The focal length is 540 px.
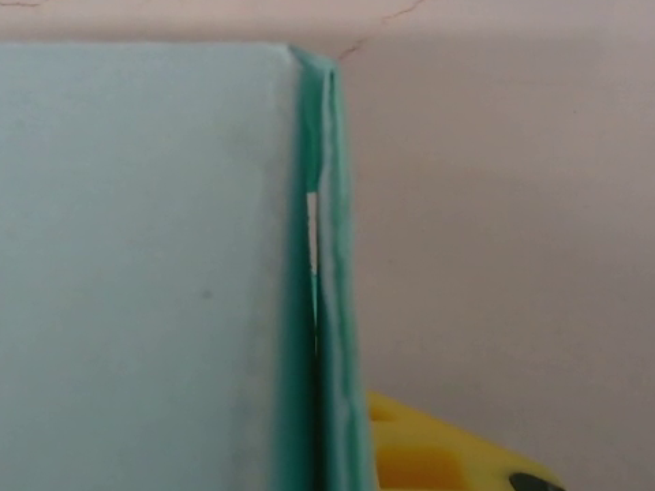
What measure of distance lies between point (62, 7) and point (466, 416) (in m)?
0.231

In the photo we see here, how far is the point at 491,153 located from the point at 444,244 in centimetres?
3.4

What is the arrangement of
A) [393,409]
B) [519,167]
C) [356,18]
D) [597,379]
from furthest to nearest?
[356,18] → [519,167] → [597,379] → [393,409]

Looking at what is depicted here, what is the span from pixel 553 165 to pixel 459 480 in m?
0.127

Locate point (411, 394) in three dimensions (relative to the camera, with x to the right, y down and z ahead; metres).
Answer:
(0.024, 0.042, 0.155)

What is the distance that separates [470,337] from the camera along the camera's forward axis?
15.7 centimetres

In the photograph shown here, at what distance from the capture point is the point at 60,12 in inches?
8.92

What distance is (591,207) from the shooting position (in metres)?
0.161

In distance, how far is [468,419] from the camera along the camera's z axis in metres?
0.151

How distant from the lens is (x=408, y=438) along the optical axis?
7.3 cm

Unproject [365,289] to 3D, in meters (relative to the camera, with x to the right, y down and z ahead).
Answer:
(0.011, 0.013, 0.166)

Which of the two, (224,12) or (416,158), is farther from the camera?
(224,12)

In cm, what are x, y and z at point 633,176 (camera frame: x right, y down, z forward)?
(9.1, -2.1, 16.1)

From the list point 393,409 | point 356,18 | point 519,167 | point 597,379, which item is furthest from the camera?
point 356,18

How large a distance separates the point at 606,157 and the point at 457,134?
45 millimetres

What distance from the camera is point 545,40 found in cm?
18.0

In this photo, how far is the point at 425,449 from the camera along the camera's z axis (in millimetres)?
72

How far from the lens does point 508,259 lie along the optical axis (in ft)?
0.529

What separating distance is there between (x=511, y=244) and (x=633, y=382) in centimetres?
4.8

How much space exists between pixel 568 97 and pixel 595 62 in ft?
0.052

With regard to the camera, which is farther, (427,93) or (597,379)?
(427,93)

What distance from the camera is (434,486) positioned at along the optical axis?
7.2 centimetres

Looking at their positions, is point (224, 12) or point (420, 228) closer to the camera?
point (420, 228)
